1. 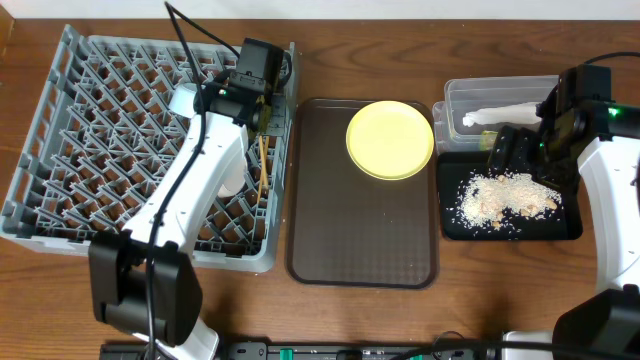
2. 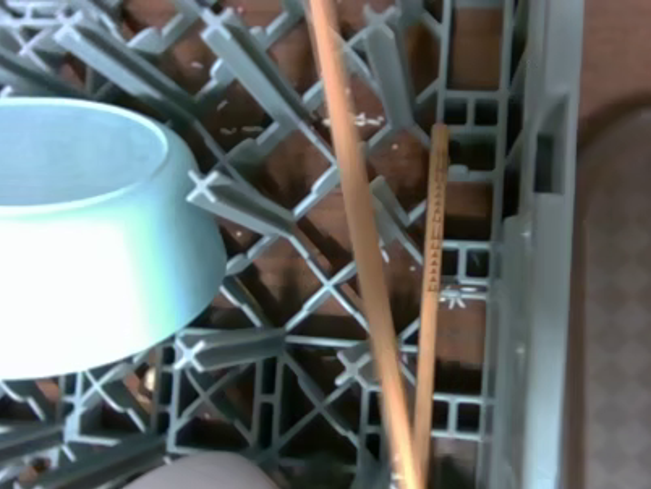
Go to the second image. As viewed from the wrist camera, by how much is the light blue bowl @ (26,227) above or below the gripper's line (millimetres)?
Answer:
25 up
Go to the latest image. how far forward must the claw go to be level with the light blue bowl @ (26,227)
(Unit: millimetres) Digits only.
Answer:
66
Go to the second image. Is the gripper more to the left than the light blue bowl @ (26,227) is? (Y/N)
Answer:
N
